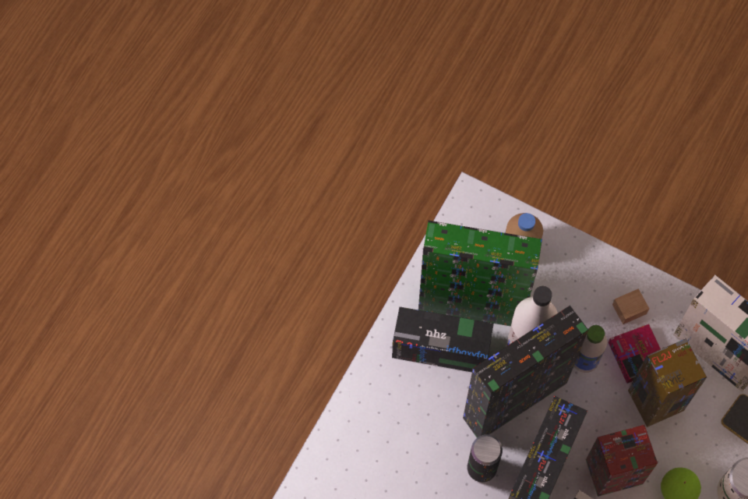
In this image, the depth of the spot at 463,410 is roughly 9.1ft.
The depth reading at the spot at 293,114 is 12.9ft.
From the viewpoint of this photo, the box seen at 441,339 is 8.9ft away.
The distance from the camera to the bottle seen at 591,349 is 8.8ft.
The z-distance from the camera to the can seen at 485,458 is 8.5ft.
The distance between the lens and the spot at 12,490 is 11.8ft.
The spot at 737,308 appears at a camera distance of 8.6ft.
